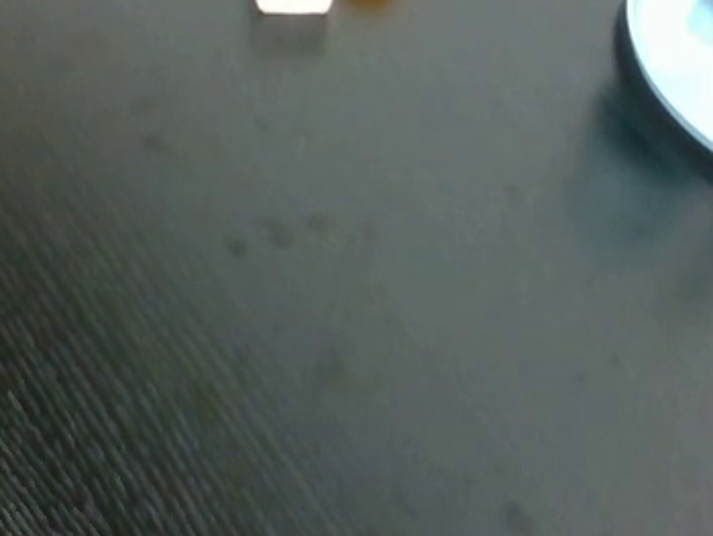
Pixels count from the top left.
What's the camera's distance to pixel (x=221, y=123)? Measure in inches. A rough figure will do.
21 inches
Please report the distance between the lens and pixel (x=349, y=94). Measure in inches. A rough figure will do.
22 inches
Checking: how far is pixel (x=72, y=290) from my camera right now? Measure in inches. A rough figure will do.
18 inches
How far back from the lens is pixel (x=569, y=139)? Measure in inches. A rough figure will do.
22 inches
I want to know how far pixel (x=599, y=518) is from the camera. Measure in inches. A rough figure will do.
18 inches
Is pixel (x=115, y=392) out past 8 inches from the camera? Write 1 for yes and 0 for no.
1
